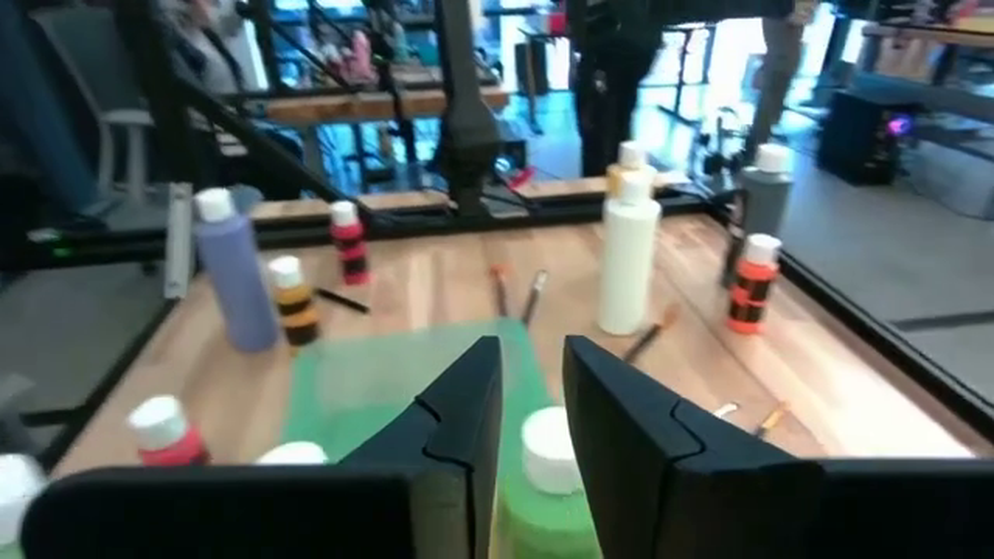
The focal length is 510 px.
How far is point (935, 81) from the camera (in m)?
2.983
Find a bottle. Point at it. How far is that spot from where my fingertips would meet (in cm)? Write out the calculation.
Where the fingertips would meet: at (543, 360), depth ≈ 10.9 cm
Bottle: at (225, 235), depth ≈ 45.0 cm
Forward = object depth − fingertip depth = 45.0 − 10.9 = 34.1 cm
Right of the fingertips ≈ -25.0 cm
Down from the fingertips ≈ -5.4 cm
Total distance = √(forward² + right² + down²) = √(34.1² + (-25.0)² + (-5.4)²) = 42.6 cm
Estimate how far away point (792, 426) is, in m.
0.406
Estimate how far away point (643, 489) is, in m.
0.068
